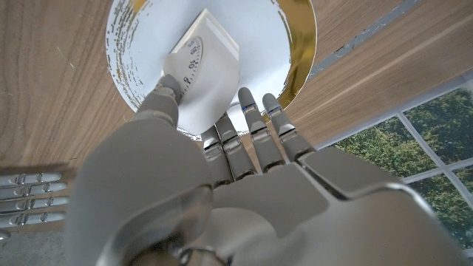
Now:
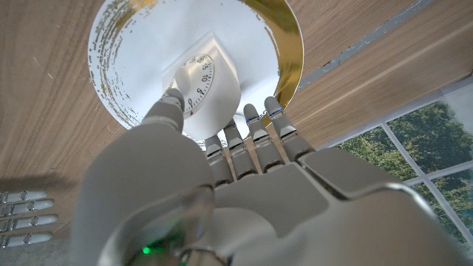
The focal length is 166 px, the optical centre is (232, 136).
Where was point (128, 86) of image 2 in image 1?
[142, 71]
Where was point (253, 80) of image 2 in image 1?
[265, 67]
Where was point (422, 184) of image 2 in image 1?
[442, 175]
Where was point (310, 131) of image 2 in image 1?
[321, 121]
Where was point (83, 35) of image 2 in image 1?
[103, 23]
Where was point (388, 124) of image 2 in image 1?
[405, 114]
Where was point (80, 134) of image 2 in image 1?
[98, 124]
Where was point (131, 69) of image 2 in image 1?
[146, 57]
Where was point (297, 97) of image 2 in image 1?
[309, 85]
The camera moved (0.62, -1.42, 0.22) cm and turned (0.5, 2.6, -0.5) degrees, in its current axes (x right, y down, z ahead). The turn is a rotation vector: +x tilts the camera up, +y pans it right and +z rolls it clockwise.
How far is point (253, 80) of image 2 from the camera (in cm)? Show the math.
Match in image 1: (265, 67)
Lens distortion: small, but non-square pixels can throw off triangulation
Estimated depth ≈ 23.7 cm
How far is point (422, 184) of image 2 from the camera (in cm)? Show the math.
Match in image 1: (442, 175)
Lens distortion: small
Without the rotation = (442, 175) rotated by (-0.5, -2.6, 0.5) degrees = (424, 176)
Disparity in y = 176 - 184 = -8 px, too small to triangulate
Estimated depth ≈ 35.6 cm
